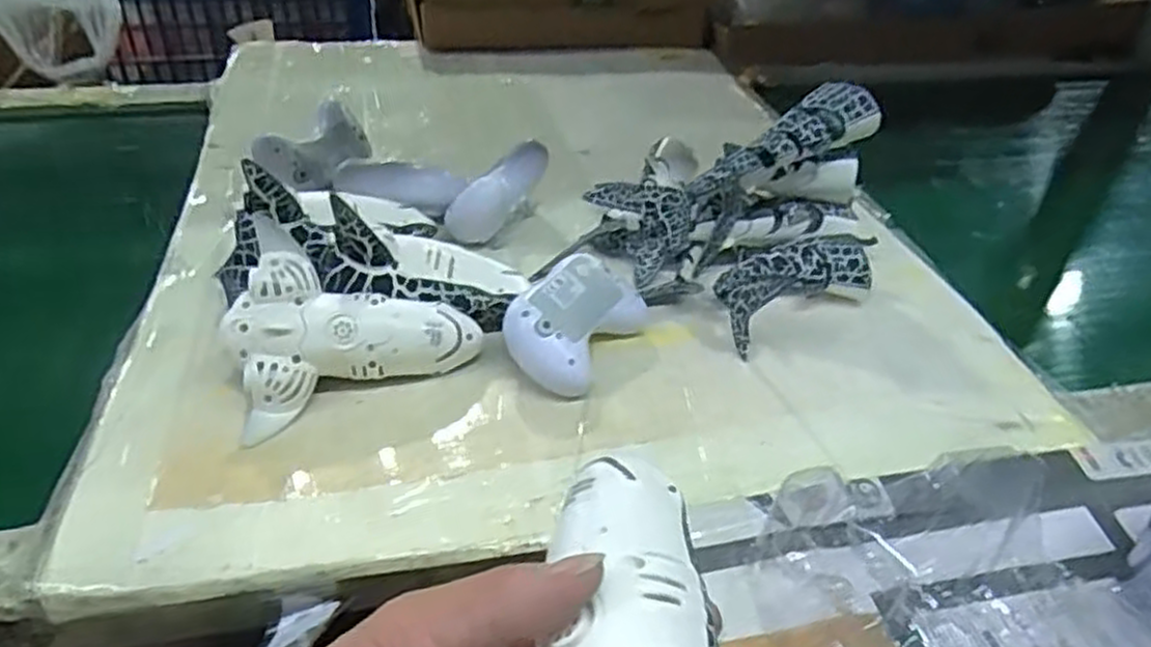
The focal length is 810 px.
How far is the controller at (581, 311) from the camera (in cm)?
55.0
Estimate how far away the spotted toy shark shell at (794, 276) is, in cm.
60.1
